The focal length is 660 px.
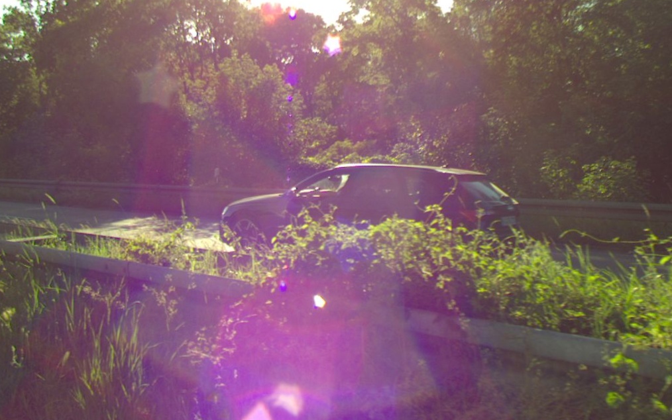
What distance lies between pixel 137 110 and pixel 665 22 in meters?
20.9

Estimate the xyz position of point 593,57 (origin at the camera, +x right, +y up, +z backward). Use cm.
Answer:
(1052, 613, -2773)

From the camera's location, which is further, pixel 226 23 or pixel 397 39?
pixel 226 23

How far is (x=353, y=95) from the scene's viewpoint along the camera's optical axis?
76717 mm

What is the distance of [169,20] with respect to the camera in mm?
50738

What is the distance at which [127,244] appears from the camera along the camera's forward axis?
11.6m

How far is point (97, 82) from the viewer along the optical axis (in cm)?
2463

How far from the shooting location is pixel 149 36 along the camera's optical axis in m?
49.9

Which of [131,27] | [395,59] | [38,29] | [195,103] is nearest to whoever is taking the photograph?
[195,103]

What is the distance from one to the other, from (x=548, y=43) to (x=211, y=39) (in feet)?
105

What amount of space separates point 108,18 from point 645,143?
131ft

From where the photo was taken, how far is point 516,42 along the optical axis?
28.2 m

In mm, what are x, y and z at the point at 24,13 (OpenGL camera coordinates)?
(-29691, 18100, -59444)

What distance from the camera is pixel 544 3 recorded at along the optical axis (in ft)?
93.1

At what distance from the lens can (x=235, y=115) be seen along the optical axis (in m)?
25.0

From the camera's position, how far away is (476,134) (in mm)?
19882

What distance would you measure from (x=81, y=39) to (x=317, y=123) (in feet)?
93.9

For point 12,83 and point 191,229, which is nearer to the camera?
point 191,229

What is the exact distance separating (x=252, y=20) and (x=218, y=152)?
2076 inches

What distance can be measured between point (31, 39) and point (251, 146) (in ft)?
196

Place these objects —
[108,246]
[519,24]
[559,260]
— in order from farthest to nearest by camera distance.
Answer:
[519,24]
[108,246]
[559,260]

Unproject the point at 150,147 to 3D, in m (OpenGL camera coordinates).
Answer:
(-7.40, 2.42, -25.69)

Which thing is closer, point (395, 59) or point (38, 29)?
point (395, 59)
